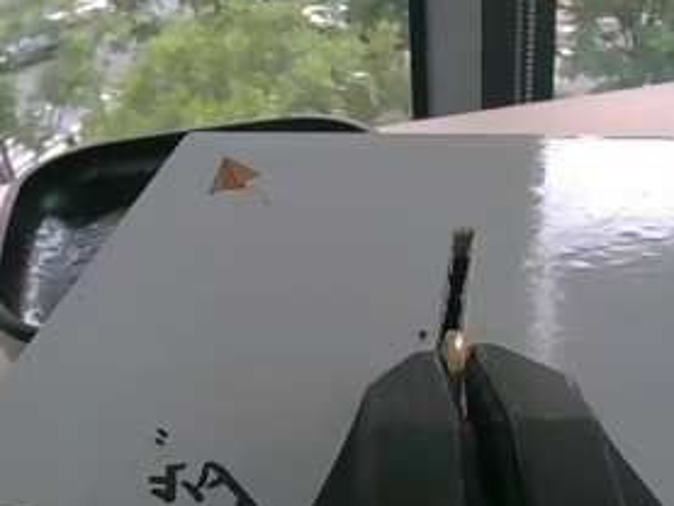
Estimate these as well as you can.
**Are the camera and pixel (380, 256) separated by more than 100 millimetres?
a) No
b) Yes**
b

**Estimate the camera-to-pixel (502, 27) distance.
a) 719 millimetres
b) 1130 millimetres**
a

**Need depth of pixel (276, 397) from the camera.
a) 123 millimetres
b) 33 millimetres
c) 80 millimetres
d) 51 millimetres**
a

